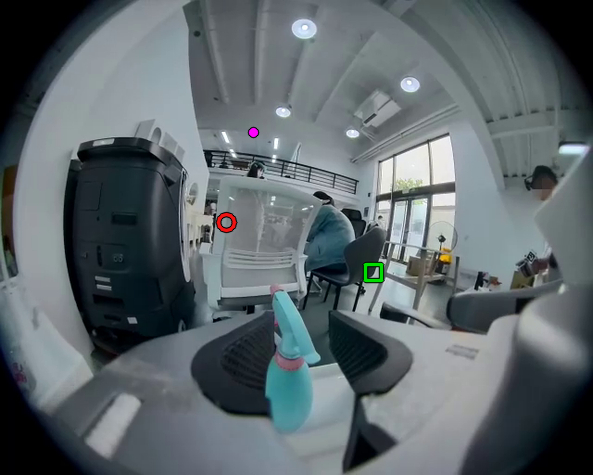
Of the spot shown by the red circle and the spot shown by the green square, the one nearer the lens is the spot shown by the red circle.
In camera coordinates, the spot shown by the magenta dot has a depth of 4.511 m.
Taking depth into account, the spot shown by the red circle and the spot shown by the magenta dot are 5.974 m apart.
